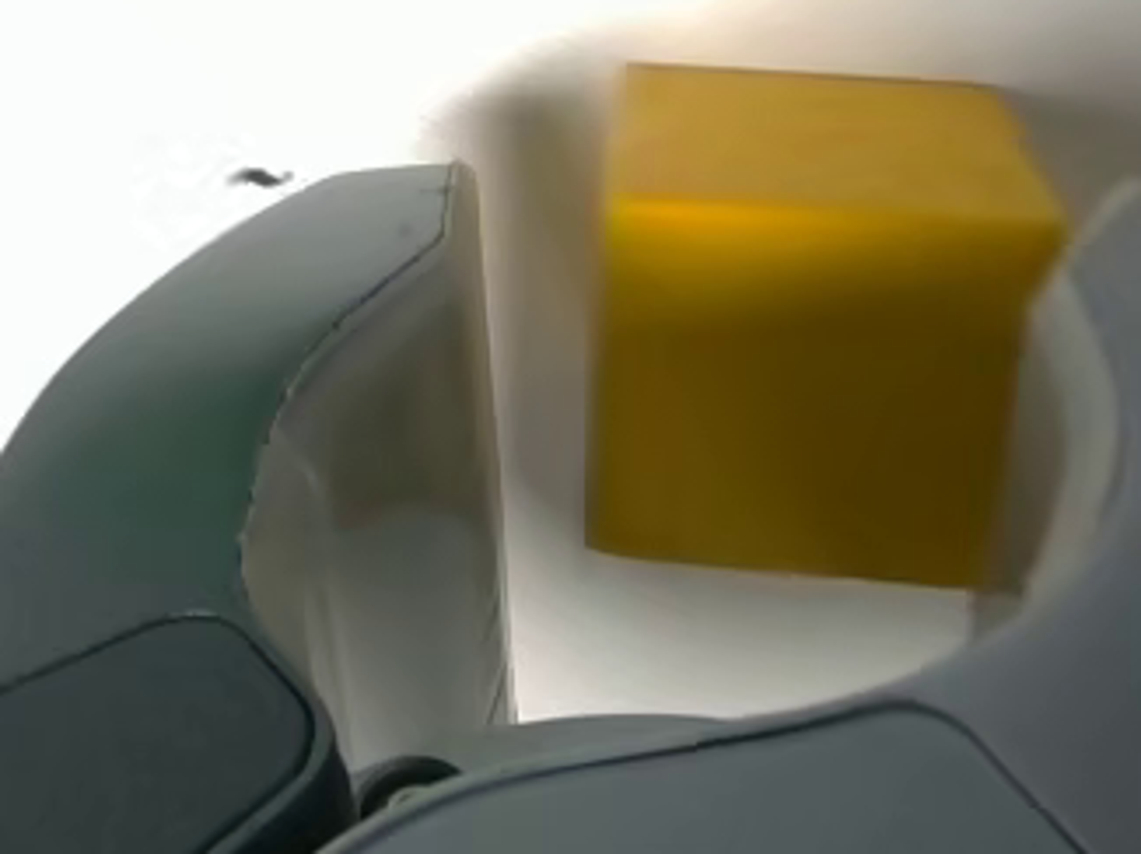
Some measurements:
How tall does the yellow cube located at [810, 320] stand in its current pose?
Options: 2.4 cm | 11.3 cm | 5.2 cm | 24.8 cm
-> 5.2 cm
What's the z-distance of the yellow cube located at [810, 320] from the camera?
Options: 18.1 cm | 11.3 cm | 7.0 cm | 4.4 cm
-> 11.3 cm
